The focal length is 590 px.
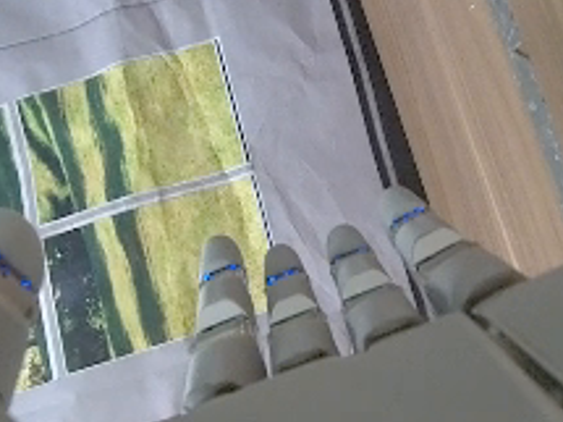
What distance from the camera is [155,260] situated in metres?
0.493

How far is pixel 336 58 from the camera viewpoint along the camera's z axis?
0.531m

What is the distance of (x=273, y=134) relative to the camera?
519mm

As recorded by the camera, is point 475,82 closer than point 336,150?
Yes

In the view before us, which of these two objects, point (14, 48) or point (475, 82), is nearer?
point (475, 82)

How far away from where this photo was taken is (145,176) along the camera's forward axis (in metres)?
0.506

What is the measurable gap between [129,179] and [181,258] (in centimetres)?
7.8

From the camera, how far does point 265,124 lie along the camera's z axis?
1.706 feet

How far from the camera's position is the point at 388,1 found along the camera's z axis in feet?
1.429

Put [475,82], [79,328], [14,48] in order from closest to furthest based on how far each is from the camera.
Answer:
1. [475,82]
2. [79,328]
3. [14,48]

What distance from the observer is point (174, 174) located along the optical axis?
0.508 m

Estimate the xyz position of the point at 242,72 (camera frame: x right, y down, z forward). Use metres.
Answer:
(-0.035, -0.113, 0.526)

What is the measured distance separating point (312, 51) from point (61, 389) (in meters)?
0.341

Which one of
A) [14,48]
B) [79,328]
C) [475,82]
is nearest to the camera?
[475,82]

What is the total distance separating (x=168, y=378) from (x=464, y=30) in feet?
1.082

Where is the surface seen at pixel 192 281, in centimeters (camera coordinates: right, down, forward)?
(-7.5, 5.5, 49.2)

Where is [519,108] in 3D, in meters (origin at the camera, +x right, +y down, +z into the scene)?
(0.110, -0.043, 0.270)

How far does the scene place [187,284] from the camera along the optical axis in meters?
0.491

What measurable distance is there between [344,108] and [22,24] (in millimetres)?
300

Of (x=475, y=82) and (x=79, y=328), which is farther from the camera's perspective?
(x=79, y=328)

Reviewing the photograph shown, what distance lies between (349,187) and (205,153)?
0.422 ft

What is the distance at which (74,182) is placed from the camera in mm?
507

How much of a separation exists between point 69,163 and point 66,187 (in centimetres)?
1.9
